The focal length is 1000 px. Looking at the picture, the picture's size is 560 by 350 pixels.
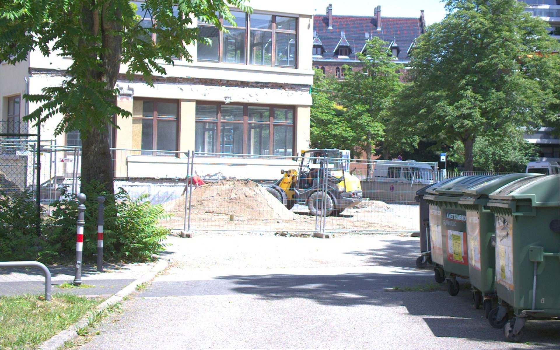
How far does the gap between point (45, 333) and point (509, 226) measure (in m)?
4.18

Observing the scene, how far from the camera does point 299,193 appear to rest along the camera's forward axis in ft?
123

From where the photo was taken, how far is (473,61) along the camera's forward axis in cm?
5742

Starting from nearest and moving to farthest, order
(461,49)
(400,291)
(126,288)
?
(126,288) < (400,291) < (461,49)

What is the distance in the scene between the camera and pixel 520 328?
856 centimetres

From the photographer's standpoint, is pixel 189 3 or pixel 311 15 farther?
pixel 311 15

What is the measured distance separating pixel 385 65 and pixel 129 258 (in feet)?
172

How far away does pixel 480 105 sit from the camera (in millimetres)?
54239

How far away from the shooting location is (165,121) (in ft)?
143

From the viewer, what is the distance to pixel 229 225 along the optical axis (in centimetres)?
2849

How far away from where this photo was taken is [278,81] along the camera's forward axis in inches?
1804

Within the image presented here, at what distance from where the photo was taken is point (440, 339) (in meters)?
8.86

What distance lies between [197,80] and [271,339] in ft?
118

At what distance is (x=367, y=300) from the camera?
11.7 meters

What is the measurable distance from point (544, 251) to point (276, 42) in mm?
42525

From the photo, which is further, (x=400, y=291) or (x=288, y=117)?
(x=288, y=117)

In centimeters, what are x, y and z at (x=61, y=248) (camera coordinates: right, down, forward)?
(-311, 110, 1433)

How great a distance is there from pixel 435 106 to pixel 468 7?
5.68m

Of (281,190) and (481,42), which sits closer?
(281,190)

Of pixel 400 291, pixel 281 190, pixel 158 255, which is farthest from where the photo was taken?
pixel 281 190

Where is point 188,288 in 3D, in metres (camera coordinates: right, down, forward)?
(-1.11, 1.44, 12.45)

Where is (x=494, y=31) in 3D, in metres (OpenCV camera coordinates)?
(11.87, -7.61, 54.83)

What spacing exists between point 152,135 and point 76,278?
3635cm
